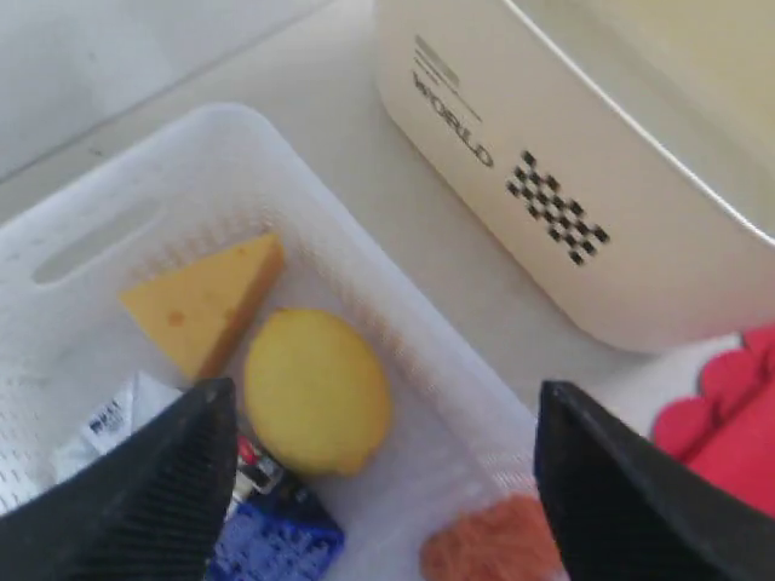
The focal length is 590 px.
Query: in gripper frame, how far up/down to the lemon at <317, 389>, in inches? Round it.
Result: 2 inches down
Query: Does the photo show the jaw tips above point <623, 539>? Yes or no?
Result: Yes
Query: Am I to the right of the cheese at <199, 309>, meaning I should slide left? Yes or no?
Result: Yes
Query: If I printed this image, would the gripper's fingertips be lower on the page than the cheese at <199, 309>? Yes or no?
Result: Yes
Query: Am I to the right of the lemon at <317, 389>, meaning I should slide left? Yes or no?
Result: Yes
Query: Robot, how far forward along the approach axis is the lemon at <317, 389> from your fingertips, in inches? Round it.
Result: 3 inches
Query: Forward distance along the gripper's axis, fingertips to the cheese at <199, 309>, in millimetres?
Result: 121 millimetres
